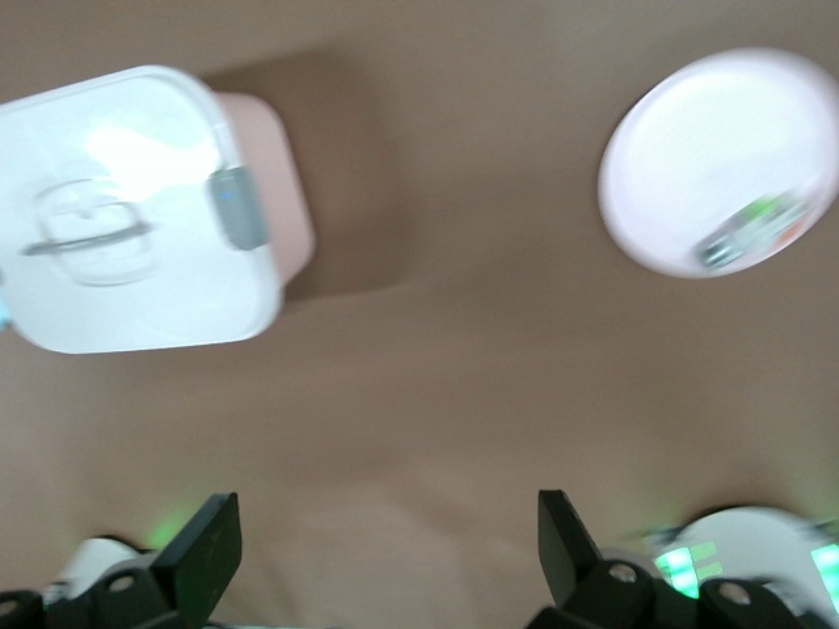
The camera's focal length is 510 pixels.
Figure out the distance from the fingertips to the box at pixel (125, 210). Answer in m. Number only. 0.410
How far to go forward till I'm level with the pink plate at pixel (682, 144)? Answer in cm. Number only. 29.9
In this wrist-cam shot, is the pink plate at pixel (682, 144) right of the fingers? Yes.
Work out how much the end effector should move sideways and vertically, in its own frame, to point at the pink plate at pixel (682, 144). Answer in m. right 0.242, then up 0.177
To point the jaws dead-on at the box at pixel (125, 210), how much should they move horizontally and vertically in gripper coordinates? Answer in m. left 0.251, then up 0.120
